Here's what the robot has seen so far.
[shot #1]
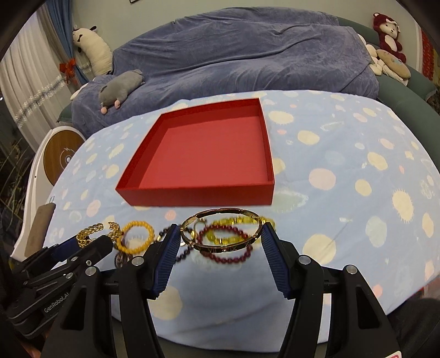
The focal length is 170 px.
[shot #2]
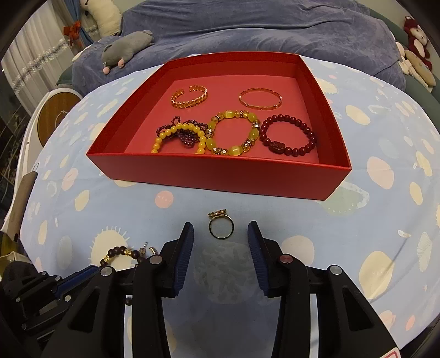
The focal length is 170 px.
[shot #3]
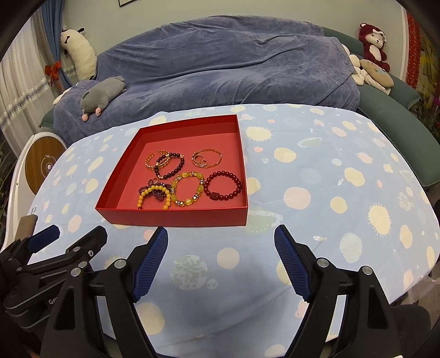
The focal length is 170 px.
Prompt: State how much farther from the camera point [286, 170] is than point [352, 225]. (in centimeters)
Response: 9.3 cm farther.

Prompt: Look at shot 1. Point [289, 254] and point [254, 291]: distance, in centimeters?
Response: 11.6 cm or so.

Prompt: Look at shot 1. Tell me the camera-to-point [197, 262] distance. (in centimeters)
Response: 20.0 cm, roughly.

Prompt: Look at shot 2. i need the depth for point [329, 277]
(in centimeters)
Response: Maybe 6.1 cm.

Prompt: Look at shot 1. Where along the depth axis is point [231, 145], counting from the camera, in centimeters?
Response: It's roughly 32.5 cm from the lens.

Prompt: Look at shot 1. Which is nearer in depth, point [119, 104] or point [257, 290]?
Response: Point [257, 290], it seems.

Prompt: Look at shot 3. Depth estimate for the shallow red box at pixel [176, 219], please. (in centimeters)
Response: The camera is 22.7 cm from the shallow red box at pixel [176, 219].

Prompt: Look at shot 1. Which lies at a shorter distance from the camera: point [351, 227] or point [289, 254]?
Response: Closer: point [289, 254]

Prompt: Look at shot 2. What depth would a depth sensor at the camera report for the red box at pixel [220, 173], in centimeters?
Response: Estimated at 12.6 cm.

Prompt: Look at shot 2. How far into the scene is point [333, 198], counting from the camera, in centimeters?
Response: It's about 13.2 cm away.

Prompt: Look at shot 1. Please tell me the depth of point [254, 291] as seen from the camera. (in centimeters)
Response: It's roughly 16.3 cm from the lens.

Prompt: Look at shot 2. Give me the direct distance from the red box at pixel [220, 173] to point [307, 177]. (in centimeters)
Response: Estimated: 6.3 cm.

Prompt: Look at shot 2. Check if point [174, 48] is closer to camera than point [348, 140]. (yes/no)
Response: no

